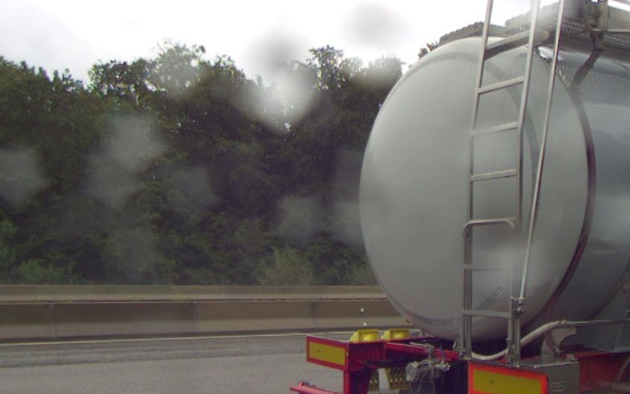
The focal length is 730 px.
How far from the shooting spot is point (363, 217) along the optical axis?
490 cm

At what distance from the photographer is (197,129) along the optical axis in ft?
251

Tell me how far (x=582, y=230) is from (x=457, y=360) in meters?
1.11

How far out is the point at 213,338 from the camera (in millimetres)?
18567

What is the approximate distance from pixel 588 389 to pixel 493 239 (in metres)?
1.12

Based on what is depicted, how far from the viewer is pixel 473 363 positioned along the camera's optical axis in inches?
153

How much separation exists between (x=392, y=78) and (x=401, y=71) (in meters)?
0.08

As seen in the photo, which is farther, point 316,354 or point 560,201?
point 316,354

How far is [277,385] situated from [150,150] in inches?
2395

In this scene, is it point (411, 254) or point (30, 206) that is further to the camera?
point (30, 206)

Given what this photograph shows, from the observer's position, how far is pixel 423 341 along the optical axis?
15.3 ft

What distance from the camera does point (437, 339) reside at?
410 cm

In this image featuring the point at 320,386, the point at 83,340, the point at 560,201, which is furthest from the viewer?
the point at 83,340

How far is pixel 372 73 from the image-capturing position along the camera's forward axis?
5184 mm

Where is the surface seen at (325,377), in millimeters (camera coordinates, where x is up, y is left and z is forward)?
(-1279, -79, 5337)

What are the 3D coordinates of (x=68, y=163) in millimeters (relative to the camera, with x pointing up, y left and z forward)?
(2826, 22364, 66290)

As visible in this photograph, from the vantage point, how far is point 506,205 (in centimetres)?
425

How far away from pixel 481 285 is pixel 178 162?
74.9 meters

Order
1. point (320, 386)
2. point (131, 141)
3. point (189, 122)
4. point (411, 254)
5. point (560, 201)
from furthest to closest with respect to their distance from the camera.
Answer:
point (189, 122) > point (131, 141) > point (320, 386) > point (411, 254) > point (560, 201)

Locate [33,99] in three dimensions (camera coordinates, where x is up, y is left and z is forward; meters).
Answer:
(8.16, 24.73, 64.82)

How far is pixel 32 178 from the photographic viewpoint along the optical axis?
6381cm

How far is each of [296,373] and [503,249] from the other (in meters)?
1.84

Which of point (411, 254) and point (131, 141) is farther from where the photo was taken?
point (131, 141)
